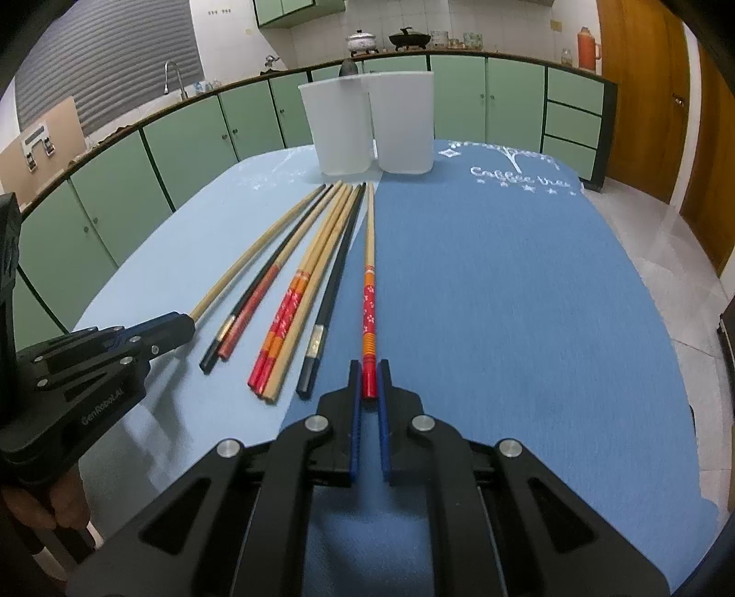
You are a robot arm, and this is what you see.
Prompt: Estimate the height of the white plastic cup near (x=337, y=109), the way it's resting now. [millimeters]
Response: 113 mm

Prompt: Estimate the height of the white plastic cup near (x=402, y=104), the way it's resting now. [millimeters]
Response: 114 mm

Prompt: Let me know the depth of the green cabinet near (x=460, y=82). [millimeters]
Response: 1285 mm

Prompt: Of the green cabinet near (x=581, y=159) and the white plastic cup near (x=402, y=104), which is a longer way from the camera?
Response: The green cabinet

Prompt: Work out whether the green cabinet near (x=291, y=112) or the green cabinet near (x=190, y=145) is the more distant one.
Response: The green cabinet near (x=291, y=112)

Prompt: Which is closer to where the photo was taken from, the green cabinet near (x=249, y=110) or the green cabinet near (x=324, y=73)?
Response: The green cabinet near (x=249, y=110)

